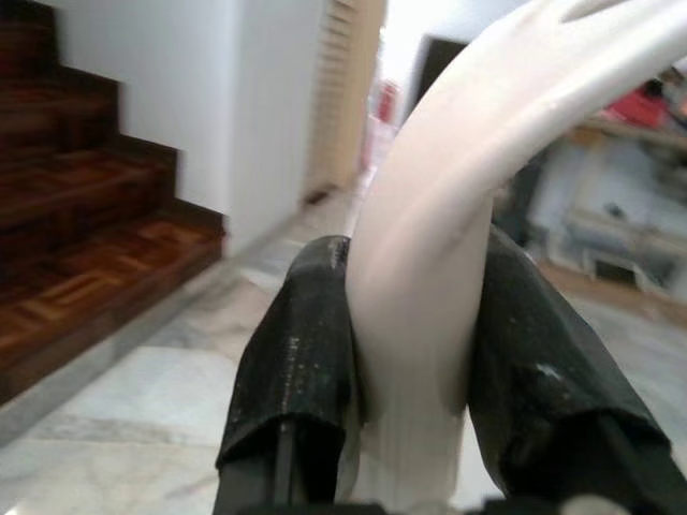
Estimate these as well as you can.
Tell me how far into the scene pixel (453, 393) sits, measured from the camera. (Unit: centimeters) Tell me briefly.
In this image, the depth of pixel (453, 393) is roughly 7.0 cm.
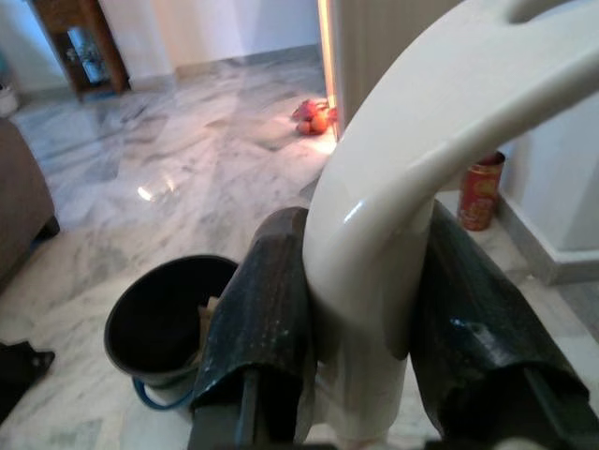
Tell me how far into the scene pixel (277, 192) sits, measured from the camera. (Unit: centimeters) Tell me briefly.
In this image, the depth of pixel (277, 192) is roughly 147.1 cm.
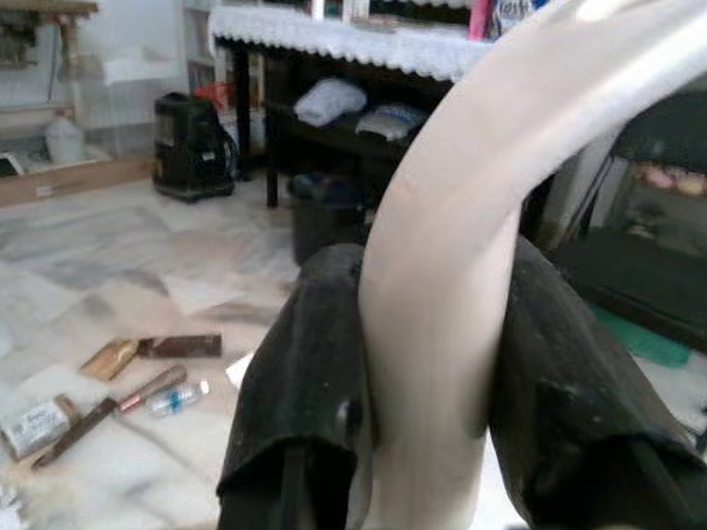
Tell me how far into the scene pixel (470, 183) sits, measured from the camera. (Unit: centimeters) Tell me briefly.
In this image, the depth of pixel (470, 183) is roughly 7.6 cm.
